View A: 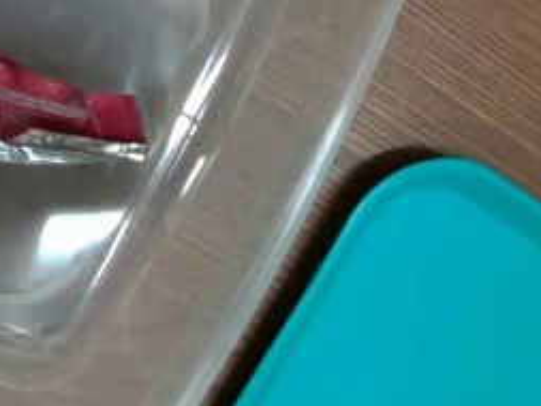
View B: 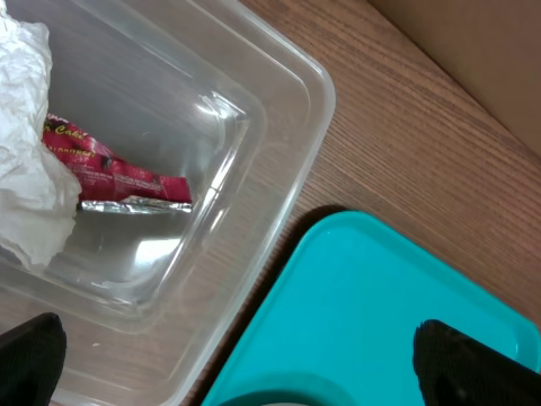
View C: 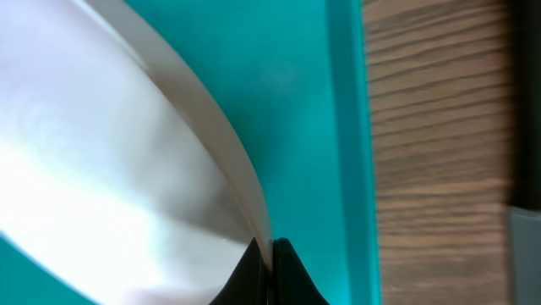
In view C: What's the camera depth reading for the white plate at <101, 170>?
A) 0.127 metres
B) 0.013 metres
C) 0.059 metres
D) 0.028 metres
A)
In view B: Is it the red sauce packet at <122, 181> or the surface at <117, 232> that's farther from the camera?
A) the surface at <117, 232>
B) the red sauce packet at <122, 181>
A)
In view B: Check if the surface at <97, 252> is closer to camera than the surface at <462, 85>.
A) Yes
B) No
A)
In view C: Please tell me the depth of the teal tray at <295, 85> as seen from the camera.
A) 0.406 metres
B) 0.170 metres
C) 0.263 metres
B)
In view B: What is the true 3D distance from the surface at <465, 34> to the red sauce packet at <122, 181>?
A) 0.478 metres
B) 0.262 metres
B)
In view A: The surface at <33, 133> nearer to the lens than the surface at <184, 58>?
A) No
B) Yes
B)
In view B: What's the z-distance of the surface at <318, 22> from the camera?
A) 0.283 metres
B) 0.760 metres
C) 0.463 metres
A)
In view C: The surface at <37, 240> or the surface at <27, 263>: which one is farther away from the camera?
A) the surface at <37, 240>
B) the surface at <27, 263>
B)
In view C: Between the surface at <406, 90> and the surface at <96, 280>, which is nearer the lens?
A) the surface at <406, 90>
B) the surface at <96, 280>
B)
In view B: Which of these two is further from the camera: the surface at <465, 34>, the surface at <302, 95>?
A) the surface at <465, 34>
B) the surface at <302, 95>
A)
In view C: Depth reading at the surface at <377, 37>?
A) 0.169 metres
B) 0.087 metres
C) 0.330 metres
A)
